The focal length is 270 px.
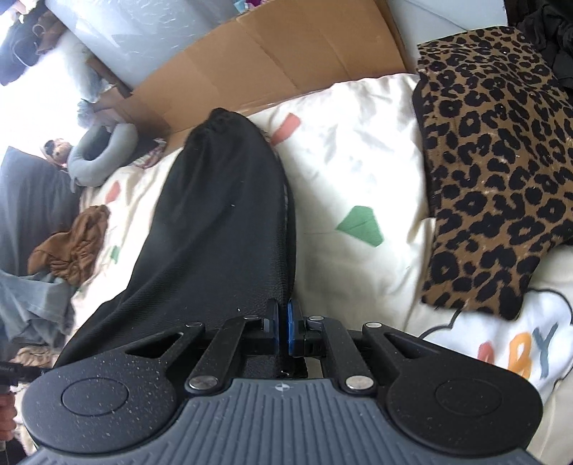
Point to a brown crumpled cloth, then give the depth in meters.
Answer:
(72, 247), 0.590 meters

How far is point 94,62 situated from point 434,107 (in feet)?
3.13

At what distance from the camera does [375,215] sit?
265 millimetres

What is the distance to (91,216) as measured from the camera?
0.62m

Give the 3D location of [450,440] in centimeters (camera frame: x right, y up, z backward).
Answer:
(3.2, -3.8, -3.3)

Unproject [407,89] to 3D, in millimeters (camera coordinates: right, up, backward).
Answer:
(179, 223, -311)

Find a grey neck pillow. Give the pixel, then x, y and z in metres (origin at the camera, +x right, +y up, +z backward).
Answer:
(104, 154), at (-0.560, 0.277, -0.661)

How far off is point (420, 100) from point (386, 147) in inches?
3.22

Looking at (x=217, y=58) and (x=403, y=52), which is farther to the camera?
(x=217, y=58)

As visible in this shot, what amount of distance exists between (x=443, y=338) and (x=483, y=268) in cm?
6.6

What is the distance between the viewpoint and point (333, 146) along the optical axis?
345 millimetres

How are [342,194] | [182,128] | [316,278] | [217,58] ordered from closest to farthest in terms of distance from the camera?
[316,278], [342,194], [217,58], [182,128]

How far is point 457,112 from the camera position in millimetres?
183

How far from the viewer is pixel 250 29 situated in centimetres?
35.2

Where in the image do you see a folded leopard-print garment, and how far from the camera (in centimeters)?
[494, 161], 16.4 centimeters

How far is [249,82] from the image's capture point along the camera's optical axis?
1.638 feet

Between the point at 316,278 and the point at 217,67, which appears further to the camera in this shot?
the point at 217,67

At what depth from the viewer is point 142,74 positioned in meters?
0.59

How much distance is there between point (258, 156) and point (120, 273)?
1.362 ft

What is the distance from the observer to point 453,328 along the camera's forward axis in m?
0.18
